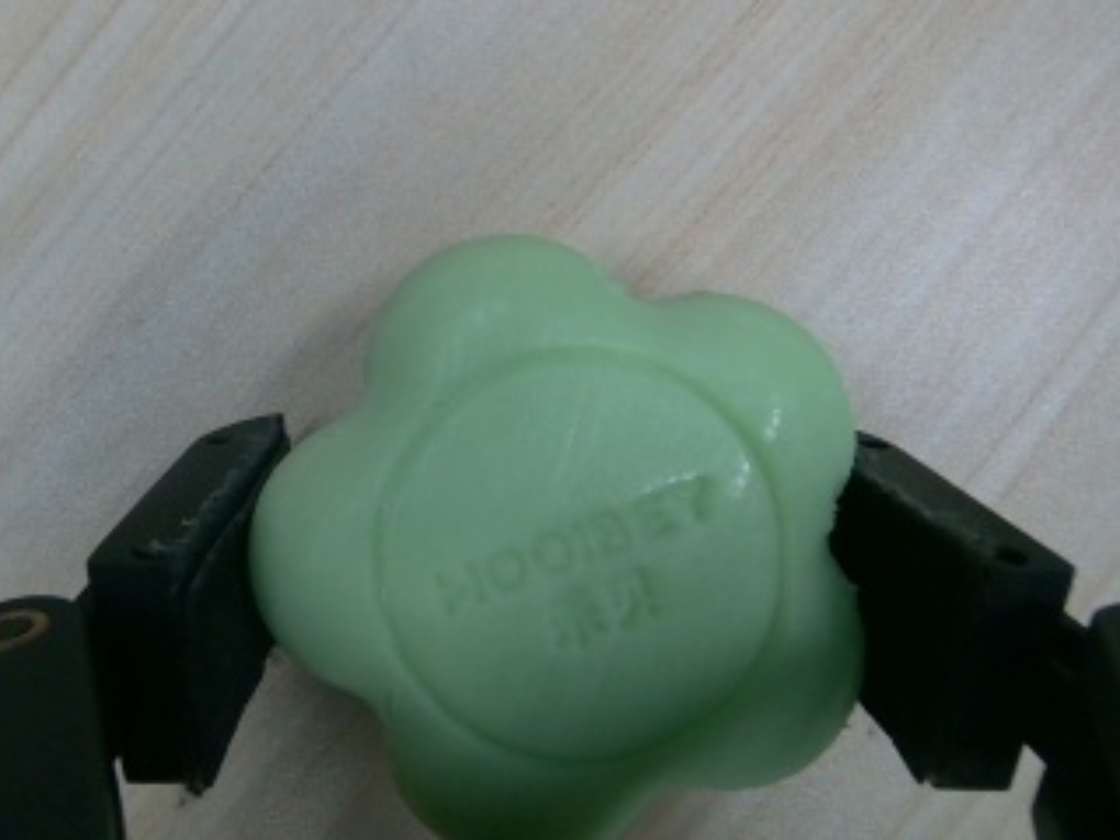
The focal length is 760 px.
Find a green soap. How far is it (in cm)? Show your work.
Position in the image: (544, 568)
Edges: (252, 547), (826, 527)
Span in the image = sqrt((826 - 252)^2 + (547 - 527)^2) = 574 px
Actual span: about 5.4 cm
Depth = focal length * actual span / span in the image = 760 * 5.4 / 574 = 7.1 cm
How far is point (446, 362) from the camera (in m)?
0.067
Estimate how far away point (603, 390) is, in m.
0.066
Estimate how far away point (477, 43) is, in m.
0.107
